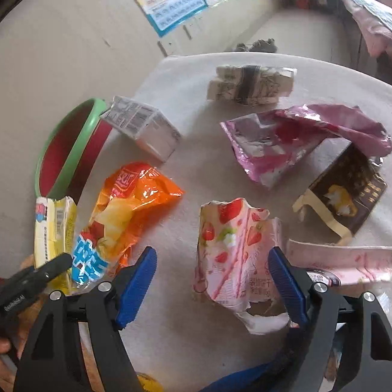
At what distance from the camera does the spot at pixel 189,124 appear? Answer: 20.7 cm.
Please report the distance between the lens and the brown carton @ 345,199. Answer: 10.2 cm.
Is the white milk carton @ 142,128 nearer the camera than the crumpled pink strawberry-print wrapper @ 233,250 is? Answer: No.
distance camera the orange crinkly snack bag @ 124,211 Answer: 14.9 cm.
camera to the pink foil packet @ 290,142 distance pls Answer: 14.1 cm.
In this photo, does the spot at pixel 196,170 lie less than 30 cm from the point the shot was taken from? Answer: Yes.
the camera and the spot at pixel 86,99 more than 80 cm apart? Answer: No.
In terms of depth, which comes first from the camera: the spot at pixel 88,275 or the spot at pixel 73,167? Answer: The spot at pixel 88,275.
